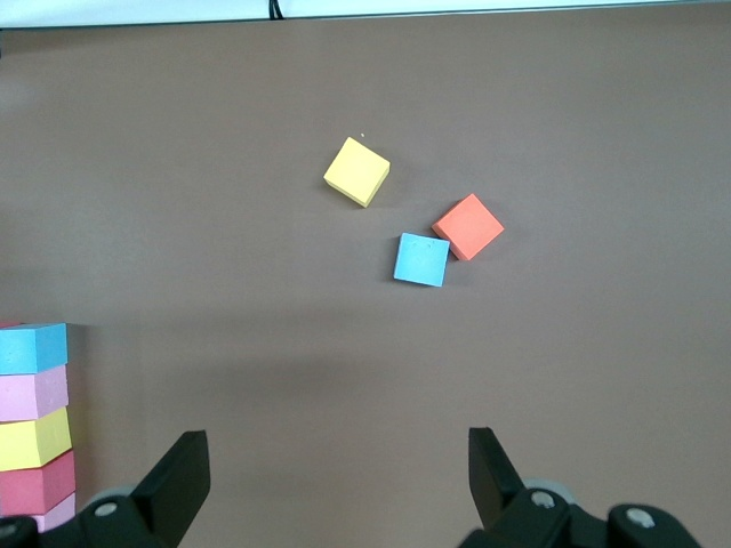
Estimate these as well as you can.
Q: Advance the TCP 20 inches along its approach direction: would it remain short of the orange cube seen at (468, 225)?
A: No.
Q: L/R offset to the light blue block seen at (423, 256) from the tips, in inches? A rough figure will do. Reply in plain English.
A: The lateral move that lines the hand up with the light blue block seen at (423, 256) is 3 inches right.
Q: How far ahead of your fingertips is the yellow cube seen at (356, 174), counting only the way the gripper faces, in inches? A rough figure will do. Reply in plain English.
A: Looking down the gripper's axis, the fingertips are behind the yellow cube seen at (356, 174) by 16 inches.
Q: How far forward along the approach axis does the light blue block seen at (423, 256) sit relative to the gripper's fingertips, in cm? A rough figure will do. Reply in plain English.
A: Along the gripper's pointing direction, the light blue block seen at (423, 256) lies ahead of the fingertips by 40 centimetres.
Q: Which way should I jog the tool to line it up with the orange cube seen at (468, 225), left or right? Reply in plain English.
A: To center on the orange cube seen at (468, 225), the arm must translate right.
